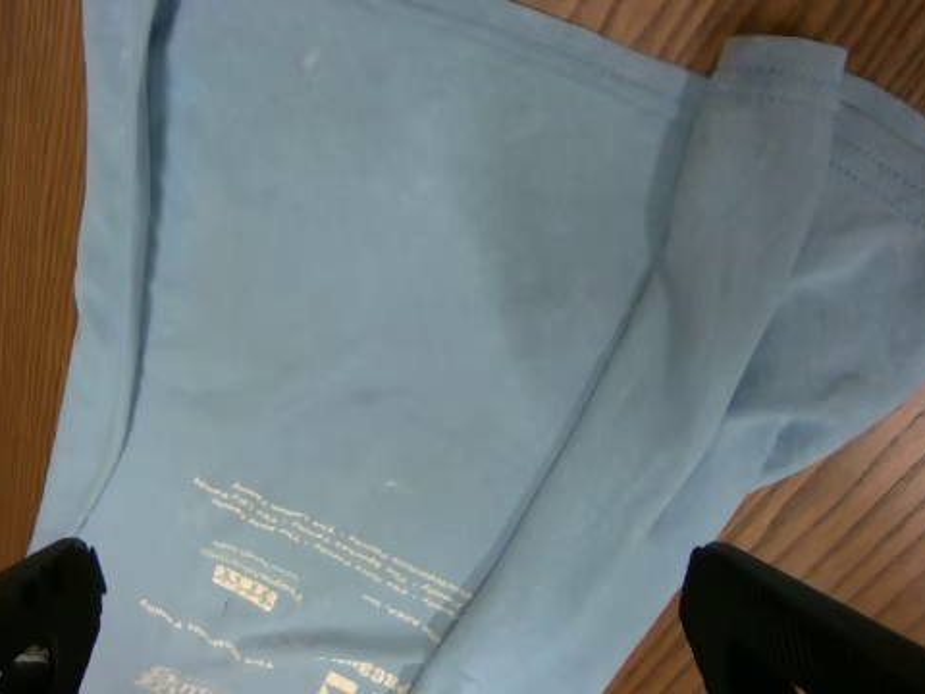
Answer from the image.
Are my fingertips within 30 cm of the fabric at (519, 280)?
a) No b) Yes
b) Yes
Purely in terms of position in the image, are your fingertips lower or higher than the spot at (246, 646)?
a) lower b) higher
b) higher
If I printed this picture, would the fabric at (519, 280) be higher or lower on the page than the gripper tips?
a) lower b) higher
b) higher
